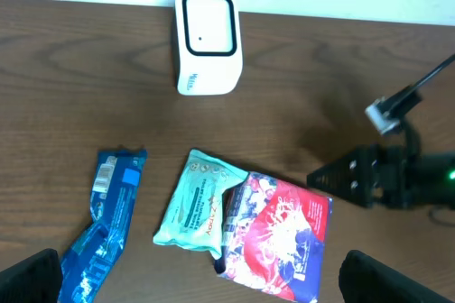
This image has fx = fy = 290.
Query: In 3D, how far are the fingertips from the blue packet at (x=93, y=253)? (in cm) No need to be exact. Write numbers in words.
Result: Twenty-five centimetres
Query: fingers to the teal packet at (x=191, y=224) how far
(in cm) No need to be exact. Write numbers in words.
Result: Twenty-five centimetres
